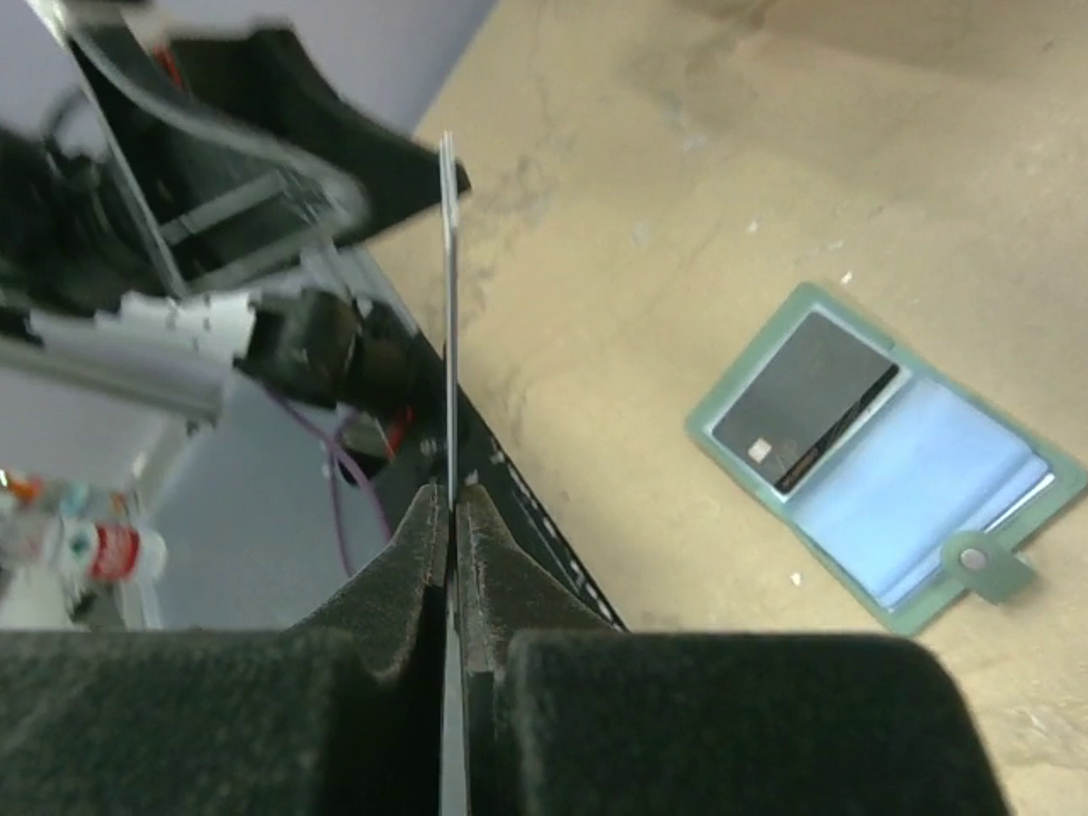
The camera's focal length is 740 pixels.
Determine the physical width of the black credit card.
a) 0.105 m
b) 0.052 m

b

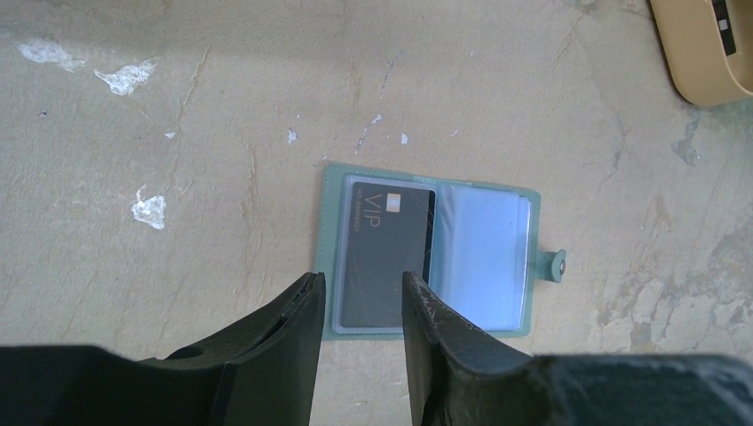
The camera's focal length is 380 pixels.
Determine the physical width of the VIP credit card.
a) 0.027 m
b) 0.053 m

b

